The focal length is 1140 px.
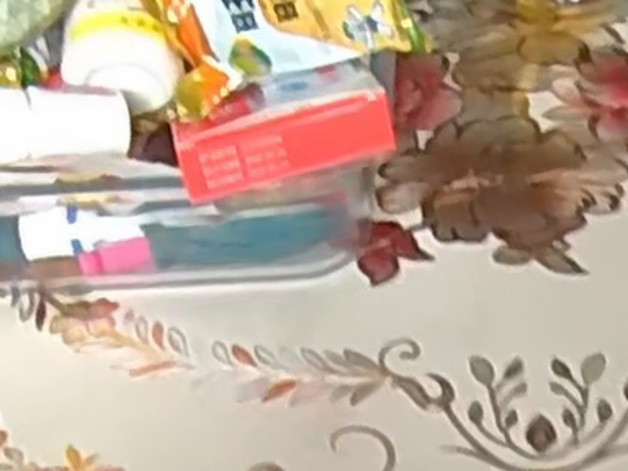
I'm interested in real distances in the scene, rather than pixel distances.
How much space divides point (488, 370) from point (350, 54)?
0.121 m

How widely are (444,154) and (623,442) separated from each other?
0.564ft

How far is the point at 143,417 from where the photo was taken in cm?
40.5

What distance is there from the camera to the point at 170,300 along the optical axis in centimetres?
44.5

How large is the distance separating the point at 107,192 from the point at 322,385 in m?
0.104

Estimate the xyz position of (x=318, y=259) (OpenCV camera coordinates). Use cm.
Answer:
(0.2, 0.9, 45.2)

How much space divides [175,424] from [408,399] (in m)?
0.082

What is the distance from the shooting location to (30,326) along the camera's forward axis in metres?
0.447

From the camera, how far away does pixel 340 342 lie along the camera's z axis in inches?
16.49

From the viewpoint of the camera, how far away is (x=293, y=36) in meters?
0.390

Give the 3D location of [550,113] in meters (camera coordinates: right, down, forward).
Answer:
(0.107, -0.055, 0.512)

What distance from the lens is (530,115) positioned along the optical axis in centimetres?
51.4

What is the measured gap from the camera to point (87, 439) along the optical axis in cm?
40.1

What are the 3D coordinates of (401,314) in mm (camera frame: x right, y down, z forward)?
(33, 30, 427)

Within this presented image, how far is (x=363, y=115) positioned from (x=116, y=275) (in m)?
0.134

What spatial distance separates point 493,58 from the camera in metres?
0.555

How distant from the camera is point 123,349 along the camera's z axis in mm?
430

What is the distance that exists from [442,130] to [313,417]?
17.2 centimetres
